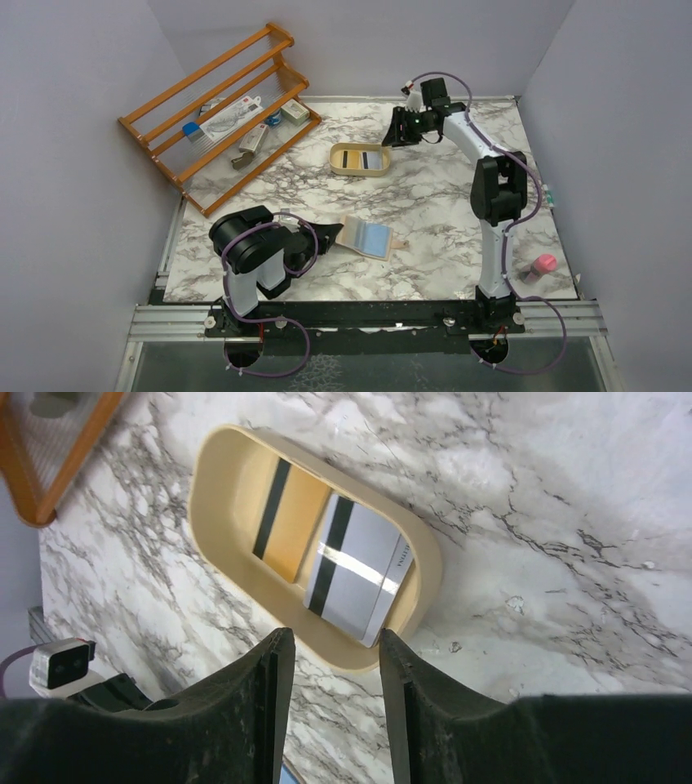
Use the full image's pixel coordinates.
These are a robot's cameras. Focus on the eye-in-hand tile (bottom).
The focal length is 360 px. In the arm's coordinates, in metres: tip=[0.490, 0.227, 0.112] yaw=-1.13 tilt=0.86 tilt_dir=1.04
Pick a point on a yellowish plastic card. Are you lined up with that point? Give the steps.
Yellowish plastic card: at (290, 526)
Spot straight below the gripper: (416, 597)
Gap right in the image ≈ -0.099 m
Gap up in the image ≈ 0.042 m
Image right, in the arm's axes = (cos(yaw), sin(yaw)) = (cos(-1.13), sin(-1.13)) = (0.427, -0.904)
Image up, in the arm's axes = (-sin(yaw), cos(yaw)) = (0.904, 0.427)
Move = gap right · image right + gap up · image up = -0.099 · (0.427, -0.904) + 0.042 · (0.904, 0.427) = (-0.004, 0.107) m
New position = tip + move = (0.490, 0.227) + (-0.004, 0.107) = (0.486, 0.334) m
Length of the move = √((-0.004)² + 0.107²) = 0.107 m
Lined up (within 0.02 m)? 0.107 ≥ 0.02, so no
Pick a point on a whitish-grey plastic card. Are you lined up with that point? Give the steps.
Whitish-grey plastic card: at (363, 576)
Spot straight below the gripper: (416, 597)
Gap right in the image ≈ -0.035 m
Gap up in the image ≈ 0.012 m
Image right, in the arm's axes = (cos(yaw), sin(yaw)) = (cos(-1.13), sin(-1.13)) = (0.427, -0.904)
Image up, in the arm's axes = (-sin(yaw), cos(yaw)) = (0.904, 0.427)
Move = gap right · image right + gap up · image up = -0.035 · (0.427, -0.904) + 0.012 · (0.904, 0.427) = (-0.004, 0.037) m
New position = tip + move = (0.490, 0.227) + (-0.004, 0.037) = (0.486, 0.264) m
Length of the move = √((-0.004)² + 0.037²) = 0.037 m
Lined up (within 0.02 m)? 0.037 ≥ 0.02, so no
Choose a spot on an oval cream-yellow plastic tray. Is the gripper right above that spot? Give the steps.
Oval cream-yellow plastic tray: at (214, 490)
Spot straight below the gripper: (416, 597)
Gap right in the image ≈ -0.159 m
Gap up in the image ≈ 0.072 m
Image right, in the arm's axes = (cos(yaw), sin(yaw)) = (cos(-1.13), sin(-1.13)) = (0.427, -0.904)
Image up, in the arm's axes = (-sin(yaw), cos(yaw)) = (0.904, 0.427)
Move = gap right · image right + gap up · image up = -0.159 · (0.427, -0.904) + 0.072 · (0.904, 0.427) = (-0.003, 0.174) m
New position = tip + move = (0.490, 0.227) + (-0.003, 0.174) = (0.487, 0.401) m
Length of the move = √((-0.003)² + 0.174²) = 0.174 m
Lined up (within 0.02 m)? 0.174 ≥ 0.02, so no
